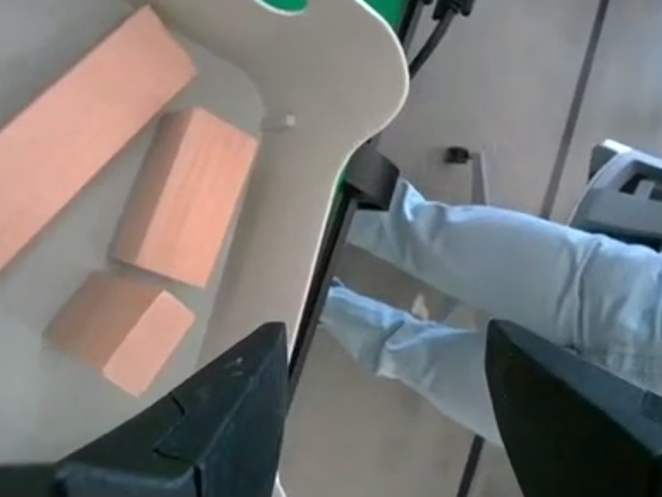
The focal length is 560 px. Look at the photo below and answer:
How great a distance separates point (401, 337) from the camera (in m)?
1.02

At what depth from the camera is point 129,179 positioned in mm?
210

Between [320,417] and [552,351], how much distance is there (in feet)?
4.03

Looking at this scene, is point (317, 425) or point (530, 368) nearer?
point (530, 368)

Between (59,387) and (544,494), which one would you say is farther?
(59,387)

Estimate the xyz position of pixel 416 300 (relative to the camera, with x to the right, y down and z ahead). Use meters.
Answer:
(0.214, 0.129, 1.385)

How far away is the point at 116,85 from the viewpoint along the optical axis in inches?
7.55

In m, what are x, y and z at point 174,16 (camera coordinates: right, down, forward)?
(-0.059, -0.087, 0.209)

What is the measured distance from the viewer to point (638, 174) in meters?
1.16

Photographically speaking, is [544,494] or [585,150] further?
[585,150]

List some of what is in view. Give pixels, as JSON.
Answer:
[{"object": "clear tub", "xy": [348, 42]}]

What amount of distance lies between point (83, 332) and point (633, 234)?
3.632 ft

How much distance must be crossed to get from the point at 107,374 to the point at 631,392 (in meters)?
0.15

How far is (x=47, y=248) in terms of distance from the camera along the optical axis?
0.20 m

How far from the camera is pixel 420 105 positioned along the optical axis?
4.766ft

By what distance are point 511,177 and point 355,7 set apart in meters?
1.67

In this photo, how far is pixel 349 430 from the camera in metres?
1.32

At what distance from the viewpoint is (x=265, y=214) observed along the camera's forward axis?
0.23 meters
